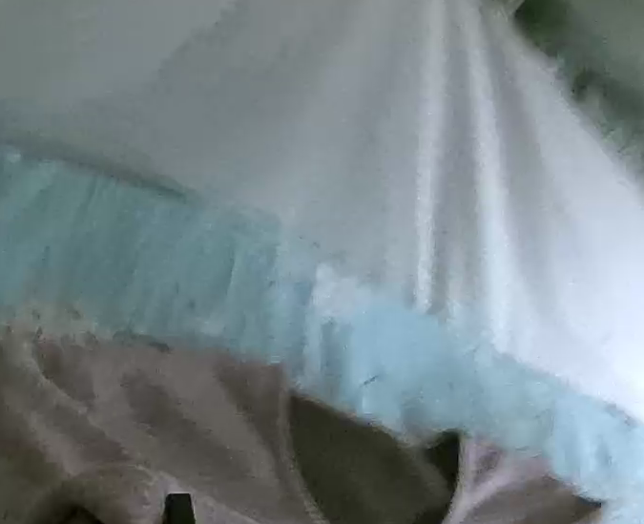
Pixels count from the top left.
The spot at 583,368 sits 66.1cm from the camera.
The spot at 389,163 lies at roughly 48.2cm from the camera.
Depth comparison of the spot at 217,393 and the spot at 189,165: the farther is the spot at 189,165.
The distance between the lens and the spot at 193,144 is 43.8cm.
From the lens, the spot at 76,409 is about 24.3cm away.
The scene depth at the spot at 437,404 is 46.6cm.
The estimated distance from the spot at 583,368 to the spot at 217,393 is 51.4cm.
